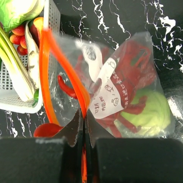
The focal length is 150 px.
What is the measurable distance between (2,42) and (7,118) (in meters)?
0.299

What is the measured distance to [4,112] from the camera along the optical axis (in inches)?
23.14

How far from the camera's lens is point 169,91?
34.3 centimetres

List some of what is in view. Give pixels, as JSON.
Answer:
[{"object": "pale green cabbage", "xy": [155, 110]}]

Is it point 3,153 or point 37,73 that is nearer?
point 3,153

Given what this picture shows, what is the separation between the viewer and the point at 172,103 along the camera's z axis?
340 millimetres

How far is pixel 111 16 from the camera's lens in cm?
40.2

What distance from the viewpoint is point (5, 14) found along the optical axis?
37.2cm

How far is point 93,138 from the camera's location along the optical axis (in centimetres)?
7.9

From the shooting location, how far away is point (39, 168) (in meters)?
0.030

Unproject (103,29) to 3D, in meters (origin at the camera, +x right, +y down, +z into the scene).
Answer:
(0.033, -0.171, 0.412)

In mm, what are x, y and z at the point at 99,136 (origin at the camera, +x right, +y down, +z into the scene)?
(4, 25, 83)

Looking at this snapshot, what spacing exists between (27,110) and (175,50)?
388mm

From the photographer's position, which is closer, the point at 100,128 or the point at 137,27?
the point at 100,128

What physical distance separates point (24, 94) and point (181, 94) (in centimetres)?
40.5

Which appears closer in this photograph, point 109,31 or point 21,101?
point 109,31

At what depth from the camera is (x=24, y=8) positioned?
35.5 centimetres
